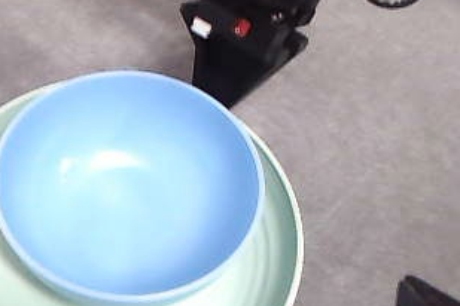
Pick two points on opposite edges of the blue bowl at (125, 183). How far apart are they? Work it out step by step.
True size ≈ 13.0 cm
Edge pixels: (36, 275), (212, 100)
Size in the image = √((212 − 36)² + (275 − 100)²) = 248 px
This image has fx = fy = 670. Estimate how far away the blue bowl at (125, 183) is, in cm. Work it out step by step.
Distance = focal length × true size ÷ size in the image = 670 × 13.0 ÷ 248 = 35.1 cm
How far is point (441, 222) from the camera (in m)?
0.404
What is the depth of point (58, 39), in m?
0.486
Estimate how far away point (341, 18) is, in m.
0.517
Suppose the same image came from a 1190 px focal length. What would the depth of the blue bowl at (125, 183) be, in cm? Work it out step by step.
Distance = focal length × true size ÷ size in the image = 1190 × 13.0 ÷ 248 = 62.4 cm
